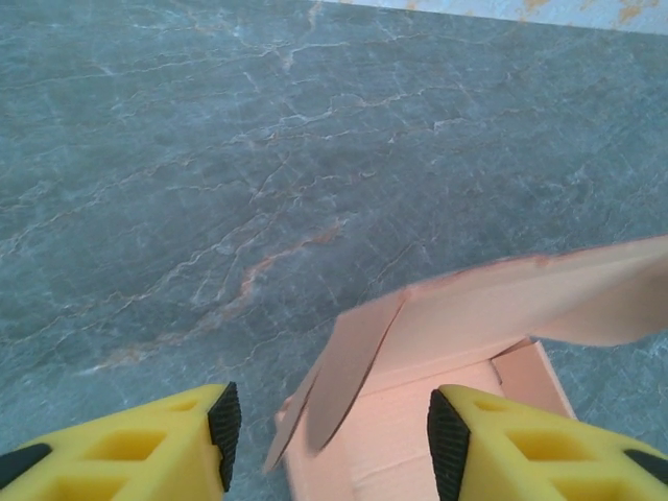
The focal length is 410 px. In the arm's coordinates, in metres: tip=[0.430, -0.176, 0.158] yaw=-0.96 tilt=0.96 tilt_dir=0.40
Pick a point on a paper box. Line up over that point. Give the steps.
Paper box: pixel (351, 428)
Going straight down, the gripper lands at: (259, 437)
Gap right in the image ≈ 0.050 m
Gap up in the image ≈ 0.005 m
Image right, in the arm's axes = (cos(yaw), sin(yaw)) = (cos(-0.96), sin(-0.96)) = (0.574, -0.819)
Image up, in the arm's axes = (-sin(yaw), cos(yaw)) = (0.819, 0.574)
Move = gap right · image right + gap up · image up = 0.050 · (0.574, -0.819) + 0.005 · (0.819, 0.574) = (0.033, -0.038) m
New position = tip + move = (0.430, -0.176) + (0.033, -0.038) = (0.463, -0.214) m
Length of the move = √(0.033² + (-0.038)²) = 0.050 m
Lined up before moving (within 0.02 m)? 0.050 ≥ 0.02, so no
